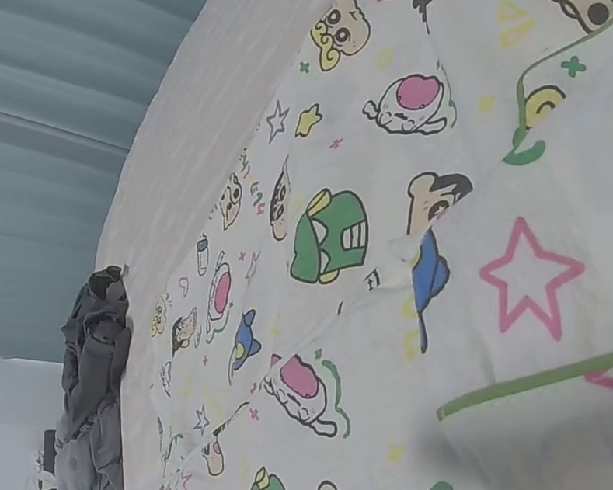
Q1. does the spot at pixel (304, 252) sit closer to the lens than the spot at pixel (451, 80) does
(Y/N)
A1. N

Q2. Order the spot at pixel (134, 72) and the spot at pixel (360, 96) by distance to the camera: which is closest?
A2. the spot at pixel (360, 96)

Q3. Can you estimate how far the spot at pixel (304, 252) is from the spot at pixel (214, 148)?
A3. 29.9 cm

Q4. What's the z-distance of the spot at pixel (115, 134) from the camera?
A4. 162.7 cm

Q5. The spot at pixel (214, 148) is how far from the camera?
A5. 46.4 cm

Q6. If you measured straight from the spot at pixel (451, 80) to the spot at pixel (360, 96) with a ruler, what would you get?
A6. 6.9 cm

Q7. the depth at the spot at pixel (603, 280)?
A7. 6.7 cm

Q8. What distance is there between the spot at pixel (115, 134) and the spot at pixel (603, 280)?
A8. 183.4 cm

